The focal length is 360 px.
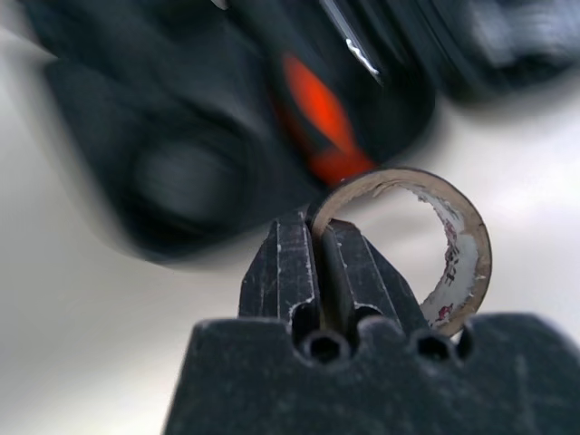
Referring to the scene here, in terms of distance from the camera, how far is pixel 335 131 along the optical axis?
0.438ft

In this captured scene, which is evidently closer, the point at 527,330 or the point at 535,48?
the point at 527,330

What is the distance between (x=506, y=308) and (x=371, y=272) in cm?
7.9

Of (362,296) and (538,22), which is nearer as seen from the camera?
(362,296)

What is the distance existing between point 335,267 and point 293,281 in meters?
0.012

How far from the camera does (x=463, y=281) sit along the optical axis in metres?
0.098

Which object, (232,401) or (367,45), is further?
(367,45)

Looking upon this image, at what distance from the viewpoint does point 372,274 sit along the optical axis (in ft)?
0.234

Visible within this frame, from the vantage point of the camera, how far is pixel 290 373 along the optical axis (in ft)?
0.173

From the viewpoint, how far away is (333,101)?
0.136 metres

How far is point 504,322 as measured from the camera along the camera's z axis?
0.061 metres

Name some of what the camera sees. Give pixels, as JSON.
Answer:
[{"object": "small black tape roll", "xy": [426, 249]}]

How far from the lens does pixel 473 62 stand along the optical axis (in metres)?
0.135

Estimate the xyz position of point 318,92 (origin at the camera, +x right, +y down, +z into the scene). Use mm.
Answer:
(12, -46, 134)

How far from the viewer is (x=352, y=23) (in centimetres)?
13.6

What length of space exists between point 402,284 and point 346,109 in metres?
0.086

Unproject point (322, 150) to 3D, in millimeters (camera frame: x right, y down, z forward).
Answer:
(14, -24, 134)

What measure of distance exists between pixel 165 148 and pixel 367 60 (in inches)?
3.35
